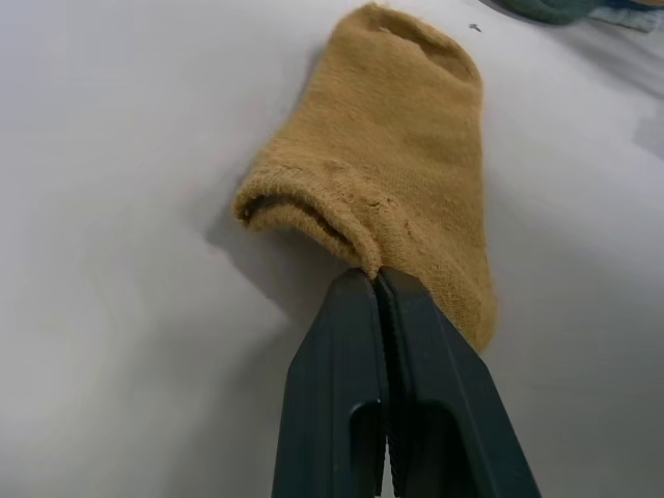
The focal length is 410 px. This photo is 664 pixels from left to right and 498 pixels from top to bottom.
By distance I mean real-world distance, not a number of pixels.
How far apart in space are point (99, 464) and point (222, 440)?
0.025m

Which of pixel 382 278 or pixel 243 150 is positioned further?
pixel 243 150

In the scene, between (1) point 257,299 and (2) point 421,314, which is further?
(1) point 257,299

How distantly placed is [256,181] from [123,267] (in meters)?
0.043

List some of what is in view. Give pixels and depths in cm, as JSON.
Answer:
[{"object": "cuff", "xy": [310, 213], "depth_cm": 10.5}]

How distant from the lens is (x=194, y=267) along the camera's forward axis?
0.111m

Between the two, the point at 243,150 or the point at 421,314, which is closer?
the point at 421,314

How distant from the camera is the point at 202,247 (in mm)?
115

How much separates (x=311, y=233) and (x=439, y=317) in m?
0.042

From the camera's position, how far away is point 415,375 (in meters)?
0.063

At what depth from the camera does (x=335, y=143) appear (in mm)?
141

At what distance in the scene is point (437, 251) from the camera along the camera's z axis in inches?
4.59

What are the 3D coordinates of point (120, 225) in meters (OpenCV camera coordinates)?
(-0.060, -0.007, 0.115)

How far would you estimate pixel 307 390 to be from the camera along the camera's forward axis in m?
0.061

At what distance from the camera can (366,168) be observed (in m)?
0.135

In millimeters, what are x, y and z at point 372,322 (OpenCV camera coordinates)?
(7, 13, 72)

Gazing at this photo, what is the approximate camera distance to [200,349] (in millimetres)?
100
